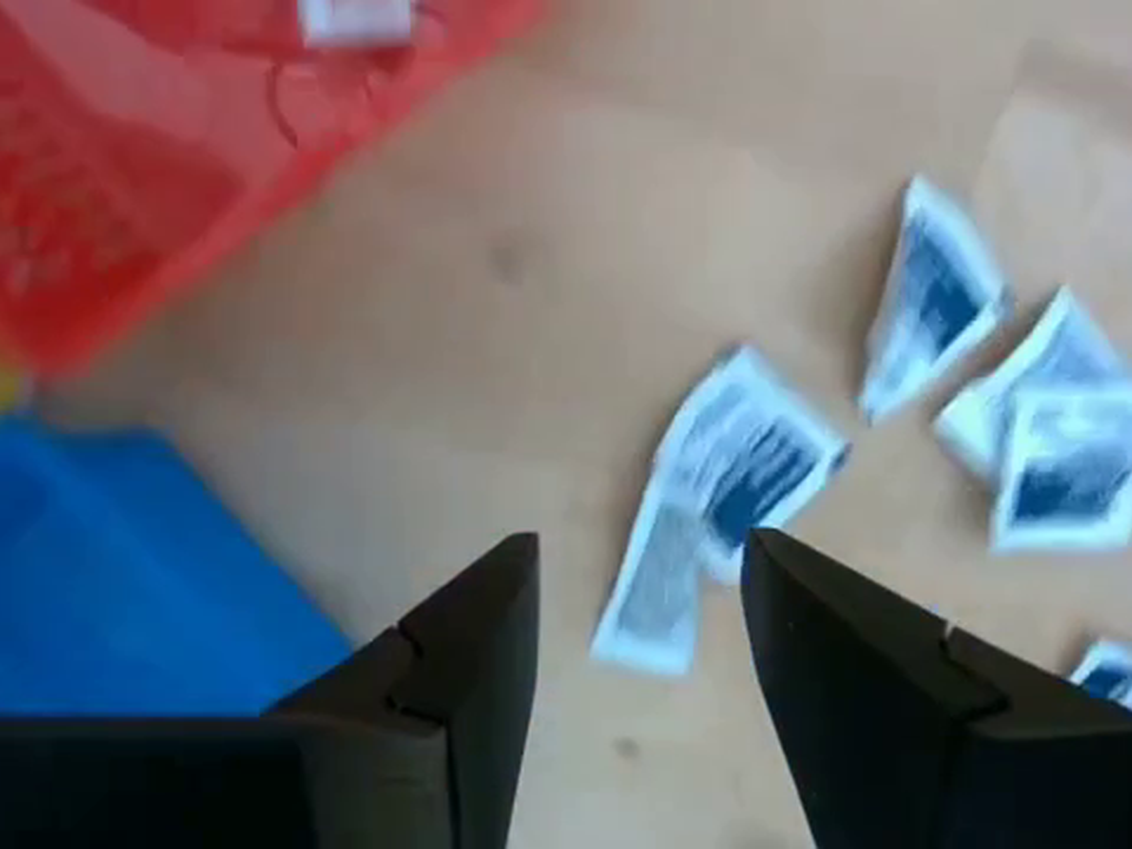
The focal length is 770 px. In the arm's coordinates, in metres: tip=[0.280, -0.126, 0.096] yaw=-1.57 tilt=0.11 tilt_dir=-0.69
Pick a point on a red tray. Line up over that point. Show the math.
Red tray: at (69, 166)
Where the gripper would land: (577, 398)
Error right in the image ≈ -0.116 m
Error up in the image ≈ 0.057 m
Image right, in the arm's axes = (cos(yaw), sin(yaw)) = (cos(-1.57), sin(-1.57)) = (0.001, -1.000)
Image up, in the arm's axes = (-sin(yaw), cos(yaw)) = (1.000, 0.001)
Move = error right * image right + error up * image up = -0.116 * (0.001, -1.000) + 0.057 * (1.000, 0.001) = (0.057, 0.116) m
Goal = tip + move = (0.280, -0.126) + (0.057, 0.116) = (0.337, -0.010) m
Length of the move = sqrt(0.057^2 + 0.116^2) = 0.129 m
Lined up to begin with (within 0.02 m)? 0.129 >= 0.02, so no
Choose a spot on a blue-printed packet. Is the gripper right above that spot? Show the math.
Blue-printed packet: at (727, 482)
Where the gripper would land: (577, 398)
Error right in the image ≈ 0.042 m
Error up in the image ≈ -0.024 m
Image right, in the arm's axes = (cos(yaw), sin(yaw)) = (cos(-1.57), sin(-1.57)) = (0.001, -1.000)
Image up, in the arm's axes = (-sin(yaw), cos(yaw)) = (1.000, 0.001)
Move = error right * image right + error up * image up = 0.042 * (0.001, -1.000) + (-0.024) * (1.000, 0.001) = (-0.024, -0.042) m
Goal = tip + move = (0.280, -0.126) + (-0.024, -0.042) = (0.256, -0.168) m
Length of the move = sqrt((-0.024)^2 + (-0.042)^2) = 0.048 m
Lined up (within 0.02 m)? 0.048 >= 0.02, so no
